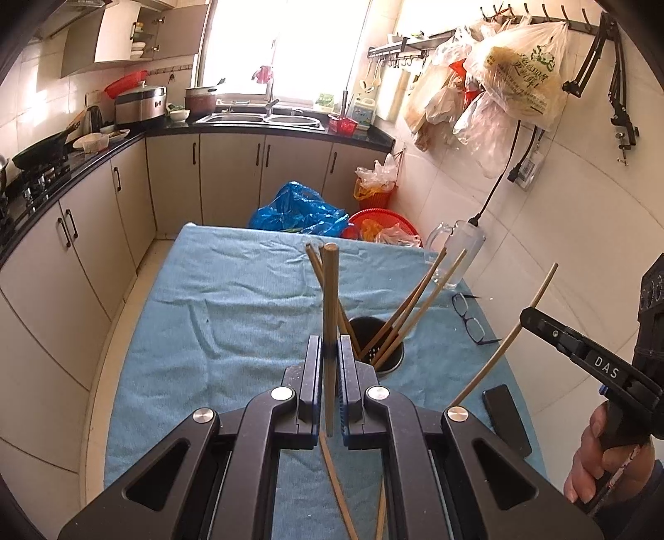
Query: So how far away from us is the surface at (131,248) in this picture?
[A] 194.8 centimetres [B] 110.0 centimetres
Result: [B]
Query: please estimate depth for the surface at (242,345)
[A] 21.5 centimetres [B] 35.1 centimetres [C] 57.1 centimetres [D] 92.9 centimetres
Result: [B]
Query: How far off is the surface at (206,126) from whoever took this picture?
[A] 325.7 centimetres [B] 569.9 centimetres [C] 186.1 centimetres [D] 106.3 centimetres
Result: [D]
